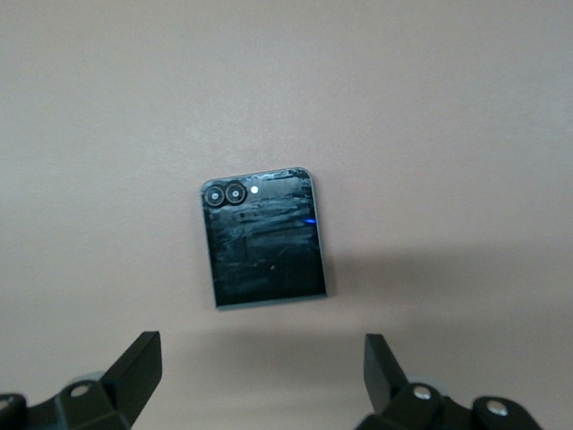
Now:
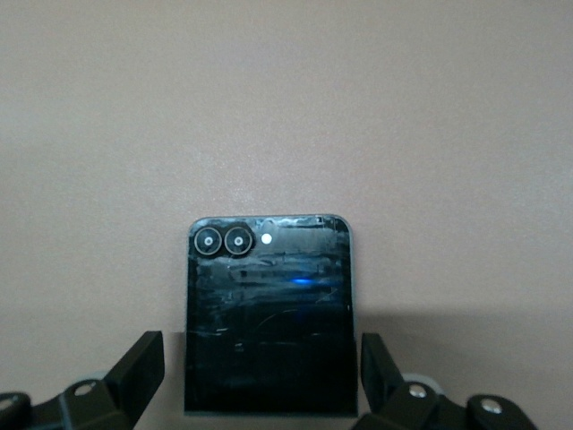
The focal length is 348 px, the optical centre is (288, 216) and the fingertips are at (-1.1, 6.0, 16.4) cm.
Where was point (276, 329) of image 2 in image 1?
[268, 249]
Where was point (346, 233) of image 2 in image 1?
[308, 179]
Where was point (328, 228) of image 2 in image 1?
[295, 177]
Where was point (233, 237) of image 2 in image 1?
[231, 191]
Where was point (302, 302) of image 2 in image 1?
[283, 229]
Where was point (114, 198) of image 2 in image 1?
[141, 173]
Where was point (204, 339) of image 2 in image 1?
[222, 261]
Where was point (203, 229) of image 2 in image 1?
[210, 188]
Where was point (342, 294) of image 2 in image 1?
[309, 220]
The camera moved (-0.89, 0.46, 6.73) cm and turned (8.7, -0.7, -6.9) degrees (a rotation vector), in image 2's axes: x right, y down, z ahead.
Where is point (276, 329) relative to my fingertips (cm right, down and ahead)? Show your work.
Same point in image 1: (268, 249)
Lens distortion: small
Without the rotation = (268, 249) rotated by (-8.7, 0.7, 6.9) degrees = (265, 301)
Parallax in y = 301 - 329 = -28 px
Pixels from centre = 301 - 216 = 85 px
Depth = (focal length · move down - pixels from centre · move ahead) / parallax = (348 · 0.46 - 85 · 6.73) / (-28) = (160.08 - 572.05) / (-28) = -411.97 / (-28) = 14.7 cm
Right of the camera = (x - centre x) · depth / focal length = (276 - 288) · 14.7 / 348 = -0.5 cm
Down from the camera = (y - centre y) · depth / focal length = (329 - 216) · 14.7 / 348 = 4.8 cm
Offset = (right, down, depth) - fingertips = (-0.5, 4.8, 14.7) - (-1.1, 6.0, 16.4) = (0.6, -1.2, -1.7) cm
Would closing now pinch that exact spot? maybe
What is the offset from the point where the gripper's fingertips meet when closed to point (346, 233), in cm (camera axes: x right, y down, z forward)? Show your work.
Same point in image 1: (308, 179)
Lens distortion: small
Without the rotation = (308, 179) rotated by (-8.7, 0.7, 6.9) degrees = (313, 235)
Parallax in x = 313 - 346 = -33 px
Pixels from centre = 313 - 288 = 25 px
Depth = (focal length · move right - pixels from centre · move ahead) / parallax = (348 · (-0.89) - 25 · 6.73) / (-33) = (-309.72 - 168.25) / (-33) = -477.97 / (-33) = 14.5 cm
Right of the camera = (x - centre x) · depth / focal length = (346 - 288) · 14.5 / 348 = 2.4 cm
Down from the camera = (y - centre y) · depth / focal length = (233 - 216) · 14.5 / 348 = 0.7 cm
Offset = (right, down, depth) - fingertips = (2.4, 0.7, 14.5) - (-1.1, 6.0, 16.4) = (3.5, -5.3, -1.9) cm
Would closing now pinch that exact spot? no
